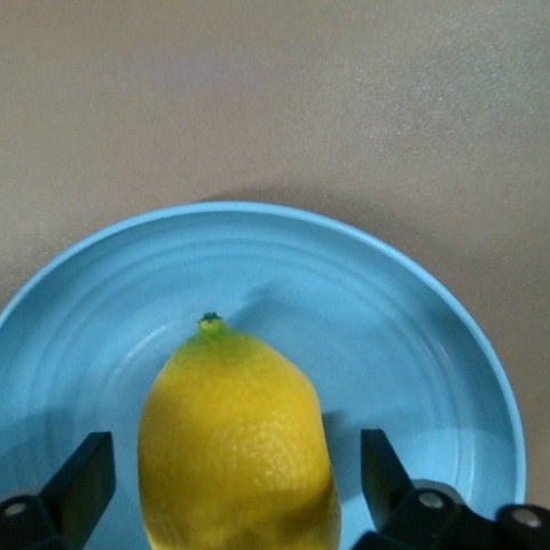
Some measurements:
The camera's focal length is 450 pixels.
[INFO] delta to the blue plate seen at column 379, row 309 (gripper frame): 0.050 m to the right; 0.049 m up; 0.004 m back.
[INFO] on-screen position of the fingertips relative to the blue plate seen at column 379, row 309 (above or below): Below.
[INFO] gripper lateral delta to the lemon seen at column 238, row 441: 0.003 m to the right.
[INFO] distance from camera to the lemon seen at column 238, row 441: 0.117 m.
